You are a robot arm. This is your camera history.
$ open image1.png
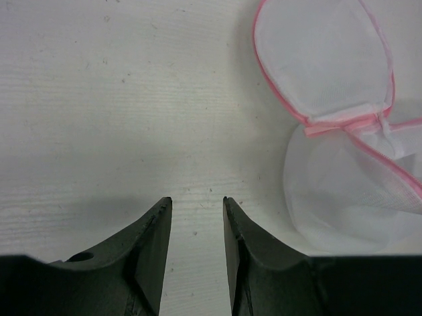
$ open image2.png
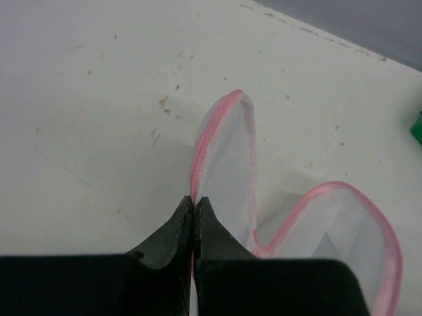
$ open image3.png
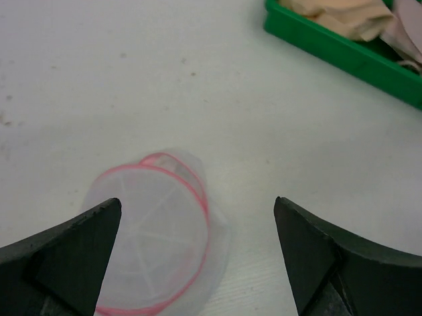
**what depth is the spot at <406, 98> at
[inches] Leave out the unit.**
16.8

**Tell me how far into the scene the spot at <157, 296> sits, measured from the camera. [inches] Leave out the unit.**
12.3

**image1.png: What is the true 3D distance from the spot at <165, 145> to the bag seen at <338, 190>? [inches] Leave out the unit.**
5.1

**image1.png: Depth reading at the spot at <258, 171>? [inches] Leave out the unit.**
9.6

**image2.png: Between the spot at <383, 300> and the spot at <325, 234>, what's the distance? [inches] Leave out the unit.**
4.4

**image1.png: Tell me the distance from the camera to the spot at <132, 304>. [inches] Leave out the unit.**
2.7

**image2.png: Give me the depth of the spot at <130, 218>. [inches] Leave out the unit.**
10.9

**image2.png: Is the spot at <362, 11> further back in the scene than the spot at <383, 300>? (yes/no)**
yes

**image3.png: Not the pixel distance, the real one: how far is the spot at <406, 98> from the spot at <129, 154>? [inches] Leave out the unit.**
17.9

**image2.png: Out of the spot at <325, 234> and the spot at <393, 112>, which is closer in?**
spot at <325, 234>

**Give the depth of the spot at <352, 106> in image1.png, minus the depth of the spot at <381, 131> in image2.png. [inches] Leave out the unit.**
-7.6

